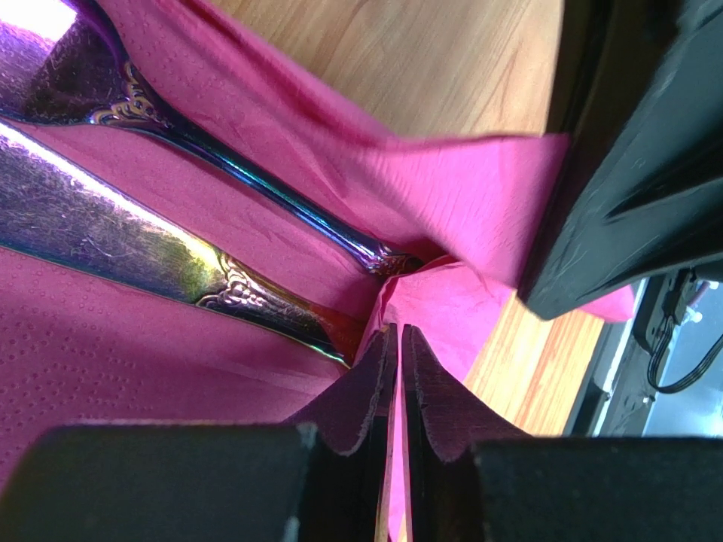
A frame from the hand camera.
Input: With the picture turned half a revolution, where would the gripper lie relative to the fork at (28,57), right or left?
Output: left
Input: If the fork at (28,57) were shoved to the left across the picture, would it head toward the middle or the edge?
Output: the edge
